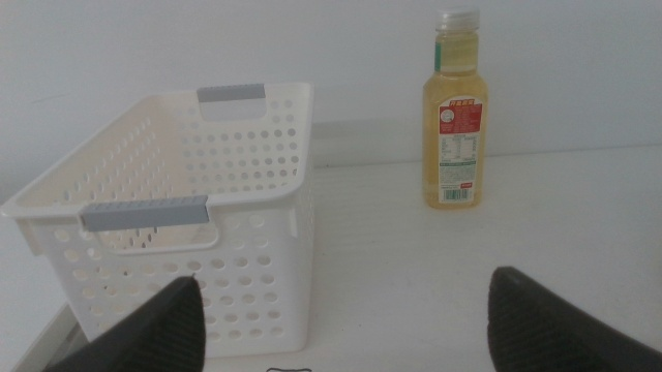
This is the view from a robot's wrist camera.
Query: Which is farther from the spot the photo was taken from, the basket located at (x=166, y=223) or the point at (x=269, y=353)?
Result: the point at (x=269, y=353)
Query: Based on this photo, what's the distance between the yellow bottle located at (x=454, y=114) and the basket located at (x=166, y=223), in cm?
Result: around 28.7 centimeters
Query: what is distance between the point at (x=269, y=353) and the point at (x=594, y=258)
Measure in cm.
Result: around 29.2 centimeters
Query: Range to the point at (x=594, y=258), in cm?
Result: around 41.6 centimeters
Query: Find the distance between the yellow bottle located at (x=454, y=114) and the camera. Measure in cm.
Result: around 44.5 centimeters
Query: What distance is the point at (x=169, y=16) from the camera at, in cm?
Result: around 55.9 centimeters
